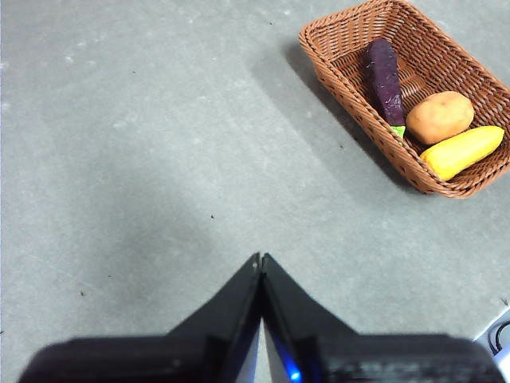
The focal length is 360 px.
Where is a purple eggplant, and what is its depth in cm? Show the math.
Pixel: (385, 76)
Endpoints: (370, 84), (398, 80)
Apparent size = sqrt((398 - 370)**2 + (84 - 80)**2) = 28 px
Actual size ~ 3.5 cm
Distance from the camera = focal length * actual size / apparent size = 360 * 3.5 / 28 = 45.0 cm
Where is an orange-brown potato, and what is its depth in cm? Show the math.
Pixel: (439, 116)
Endpoints: (429, 95), (450, 138)
Apparent size = sqrt((450 - 429)**2 + (138 - 95)**2) = 48 px
Actual size ~ 5.9 cm
Distance from the camera = focal length * actual size / apparent size = 360 * 5.9 / 48 = 44.2 cm
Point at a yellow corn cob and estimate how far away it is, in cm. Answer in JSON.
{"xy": [463, 152], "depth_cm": 42.0}
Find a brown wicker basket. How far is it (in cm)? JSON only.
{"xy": [334, 41], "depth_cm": 51.2}
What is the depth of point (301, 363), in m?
0.067
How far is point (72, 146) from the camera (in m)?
0.432
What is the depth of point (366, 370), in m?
0.052
